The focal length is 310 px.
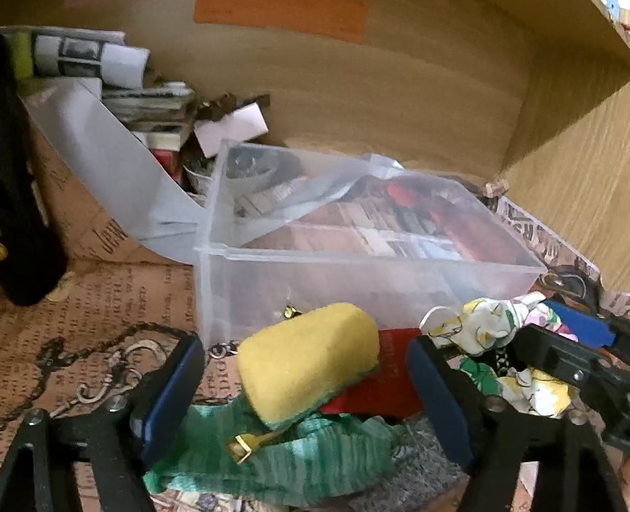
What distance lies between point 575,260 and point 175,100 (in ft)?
1.768

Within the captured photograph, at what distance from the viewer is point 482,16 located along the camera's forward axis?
308 mm

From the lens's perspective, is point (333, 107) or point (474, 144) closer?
point (333, 107)

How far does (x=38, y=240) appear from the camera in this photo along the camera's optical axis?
0.169 meters

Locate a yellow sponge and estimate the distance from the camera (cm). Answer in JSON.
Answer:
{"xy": [308, 354], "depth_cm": 11.6}

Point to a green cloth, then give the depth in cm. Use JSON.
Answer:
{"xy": [300, 458], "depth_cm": 9.5}

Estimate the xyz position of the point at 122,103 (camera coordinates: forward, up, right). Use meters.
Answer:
(0.203, 0.129, -0.161)

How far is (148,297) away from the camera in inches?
8.03

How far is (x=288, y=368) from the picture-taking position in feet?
0.361

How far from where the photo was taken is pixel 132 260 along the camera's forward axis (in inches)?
8.26

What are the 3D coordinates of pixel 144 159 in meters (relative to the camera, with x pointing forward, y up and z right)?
(0.237, 0.085, -0.149)

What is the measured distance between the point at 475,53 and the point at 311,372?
483mm

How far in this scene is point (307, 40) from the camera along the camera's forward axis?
31.2 centimetres

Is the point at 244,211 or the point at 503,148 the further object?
the point at 503,148

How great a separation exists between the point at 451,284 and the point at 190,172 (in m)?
0.262

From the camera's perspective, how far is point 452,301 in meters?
0.199

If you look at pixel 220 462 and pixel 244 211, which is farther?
pixel 244 211

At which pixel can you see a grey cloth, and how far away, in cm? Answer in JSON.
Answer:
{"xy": [408, 484], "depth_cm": 10.4}

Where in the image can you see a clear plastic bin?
(357,255)

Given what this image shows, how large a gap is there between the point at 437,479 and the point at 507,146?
0.549 metres

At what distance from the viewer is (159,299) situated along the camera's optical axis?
8.07 inches
